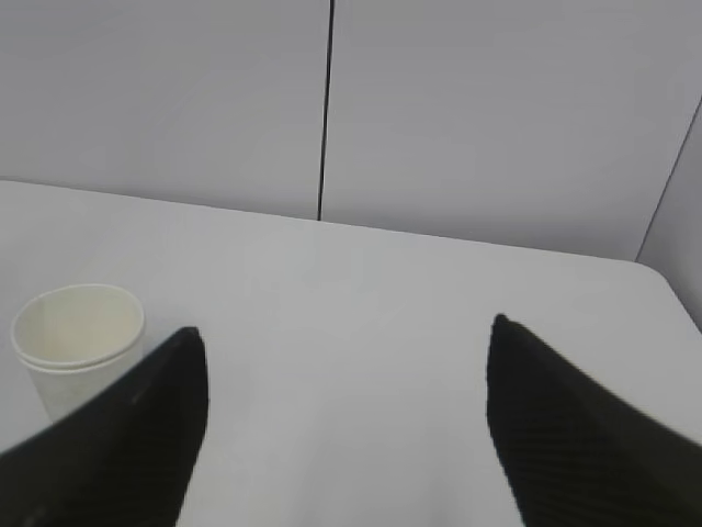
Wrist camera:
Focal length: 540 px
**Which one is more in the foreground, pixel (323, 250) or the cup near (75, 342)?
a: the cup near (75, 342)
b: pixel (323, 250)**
a: the cup near (75, 342)

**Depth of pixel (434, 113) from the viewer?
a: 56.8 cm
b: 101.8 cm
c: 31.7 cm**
a: 56.8 cm

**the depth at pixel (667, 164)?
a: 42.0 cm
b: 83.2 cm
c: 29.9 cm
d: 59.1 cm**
d: 59.1 cm

